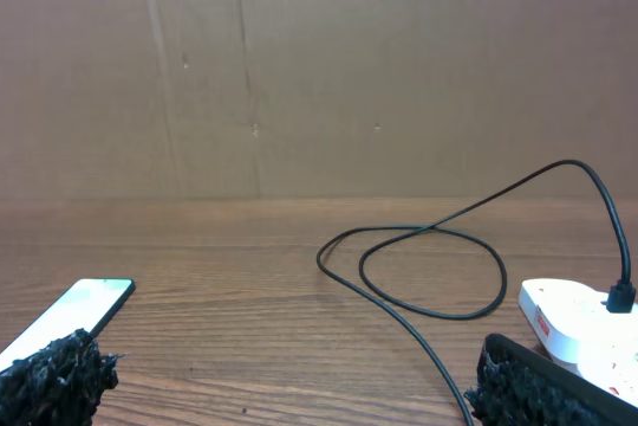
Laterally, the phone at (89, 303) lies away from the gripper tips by 0.224 m to the left.
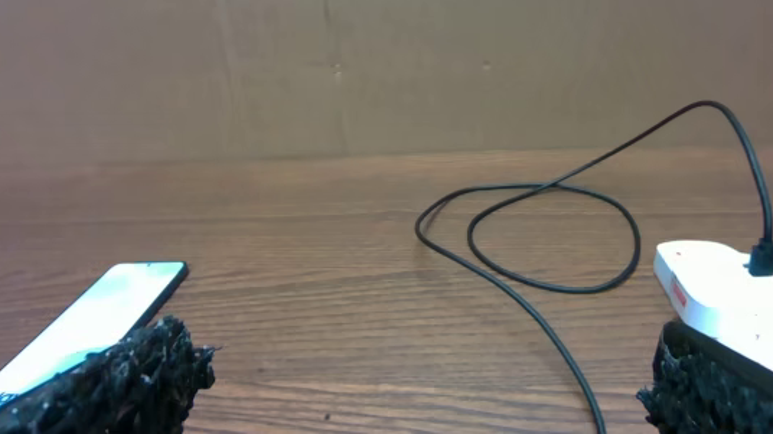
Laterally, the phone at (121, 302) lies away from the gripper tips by 0.258 m to the left.
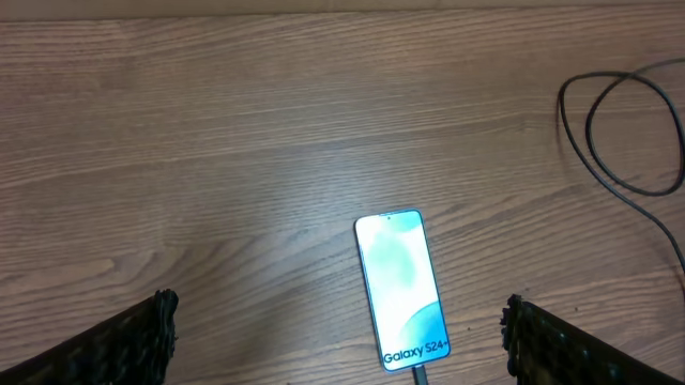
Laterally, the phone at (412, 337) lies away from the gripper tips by 0.071 m to the right.
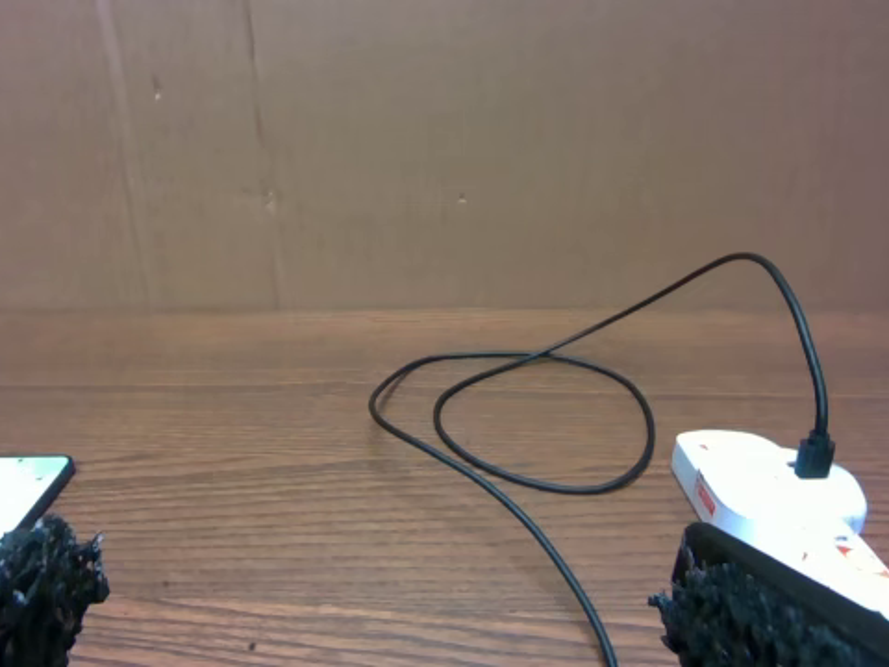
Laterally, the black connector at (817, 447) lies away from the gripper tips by 0.213 m to the right.
